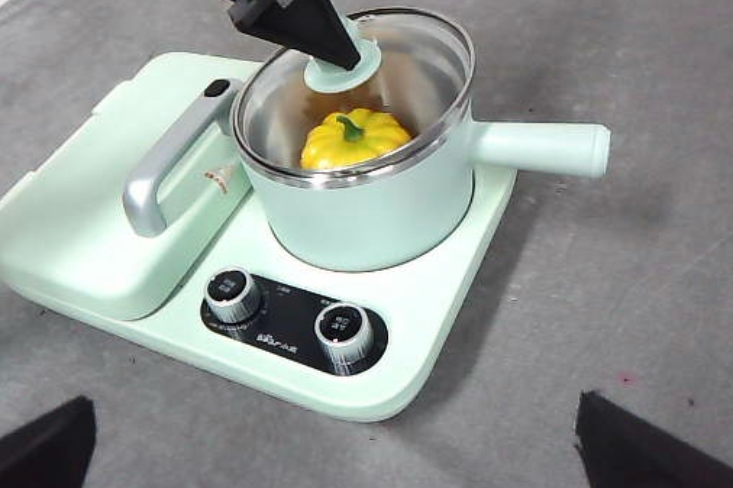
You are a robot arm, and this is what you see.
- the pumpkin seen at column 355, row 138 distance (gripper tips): 34 centimetres
